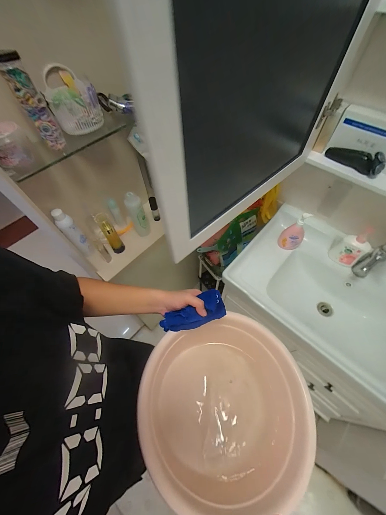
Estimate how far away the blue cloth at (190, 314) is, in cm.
45.6
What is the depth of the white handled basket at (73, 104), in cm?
52.4
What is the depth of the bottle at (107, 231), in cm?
77.5
